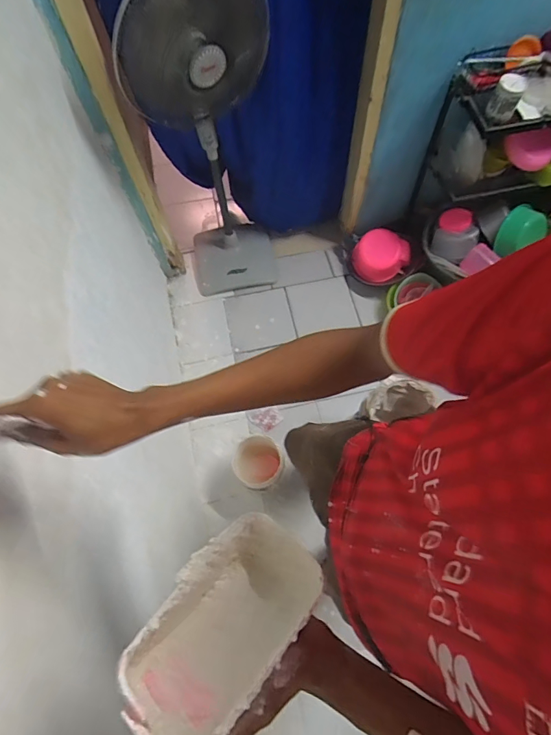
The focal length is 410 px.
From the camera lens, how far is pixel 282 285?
1863 mm

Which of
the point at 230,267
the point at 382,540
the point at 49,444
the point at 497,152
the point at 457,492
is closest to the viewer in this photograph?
the point at 457,492

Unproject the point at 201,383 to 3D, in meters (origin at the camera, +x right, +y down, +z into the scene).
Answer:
(-0.077, 0.017, 0.431)

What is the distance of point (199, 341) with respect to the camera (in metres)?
1.794

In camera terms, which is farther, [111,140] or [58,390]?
[111,140]

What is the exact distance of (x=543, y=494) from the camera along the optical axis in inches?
9.01

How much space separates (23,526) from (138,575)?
37.2 centimetres

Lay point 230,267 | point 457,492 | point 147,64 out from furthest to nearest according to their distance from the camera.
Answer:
1. point 230,267
2. point 147,64
3. point 457,492

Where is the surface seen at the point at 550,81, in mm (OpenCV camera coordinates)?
(844, -876, 1230)

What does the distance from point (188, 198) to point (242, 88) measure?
92.2cm

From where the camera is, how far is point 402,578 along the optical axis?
406mm

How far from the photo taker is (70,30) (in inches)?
41.09

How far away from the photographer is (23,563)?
495mm

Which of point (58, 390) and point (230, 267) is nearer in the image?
point (58, 390)

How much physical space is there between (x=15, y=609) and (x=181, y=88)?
133.3cm

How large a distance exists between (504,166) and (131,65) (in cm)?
124.1

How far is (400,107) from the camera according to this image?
1287 mm

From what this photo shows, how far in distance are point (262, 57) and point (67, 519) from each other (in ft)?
3.885

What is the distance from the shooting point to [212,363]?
1721mm

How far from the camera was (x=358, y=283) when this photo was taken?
184.0 cm

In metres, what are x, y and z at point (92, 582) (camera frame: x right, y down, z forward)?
(-0.275, 0.325, 0.621)

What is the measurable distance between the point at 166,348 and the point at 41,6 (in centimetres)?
105.7

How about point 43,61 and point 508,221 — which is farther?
point 508,221
